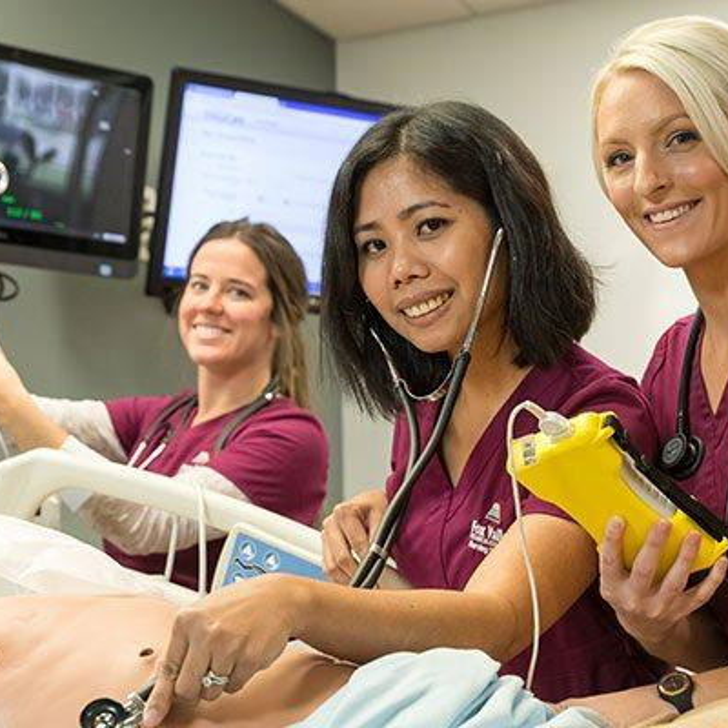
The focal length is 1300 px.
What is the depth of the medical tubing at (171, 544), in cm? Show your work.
Edges: (176, 515), (167, 581)
Real size ≈ 10.8 cm
Size in pixels = sqrt((176 - 167)^2 + (581 - 515)^2) = 67 px
Distance from the camera = focal length * real size / size in pixels = 1300 * 10.8 / 67 = 209.6 cm
